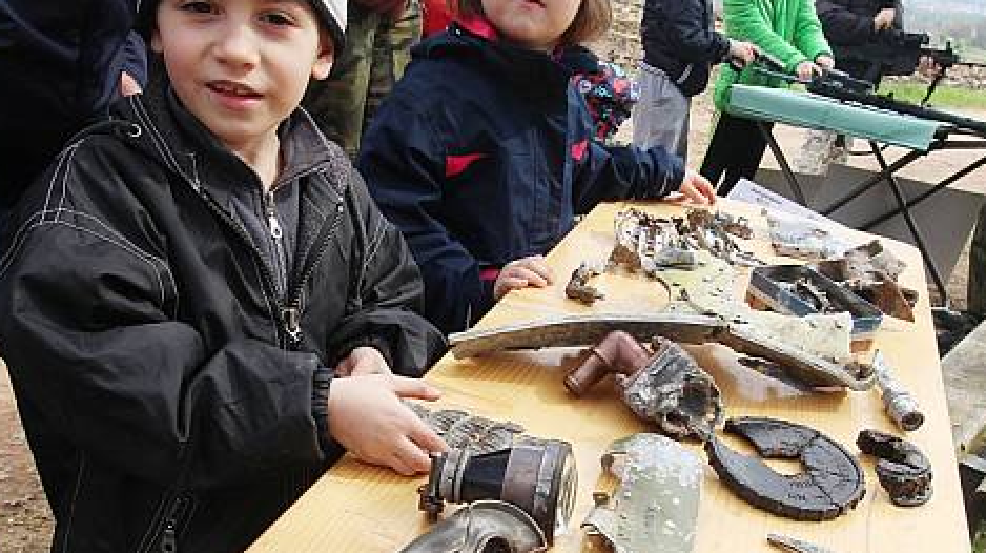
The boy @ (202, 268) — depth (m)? 0.987 meters.
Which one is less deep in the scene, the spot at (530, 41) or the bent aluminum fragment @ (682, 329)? Looks like the bent aluminum fragment @ (682, 329).
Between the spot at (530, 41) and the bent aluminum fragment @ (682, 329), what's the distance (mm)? About 507 millimeters, straight-line.
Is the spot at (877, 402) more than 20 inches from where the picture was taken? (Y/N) Y
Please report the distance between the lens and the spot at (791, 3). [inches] Around 130.4 inches.
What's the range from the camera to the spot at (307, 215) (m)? Estimated at 1.110 meters.
